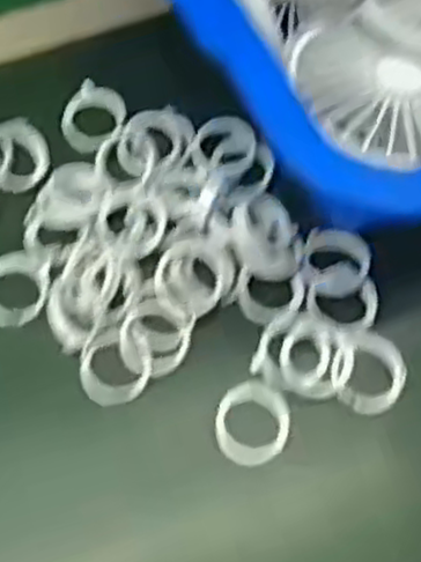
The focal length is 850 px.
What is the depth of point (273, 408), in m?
0.318
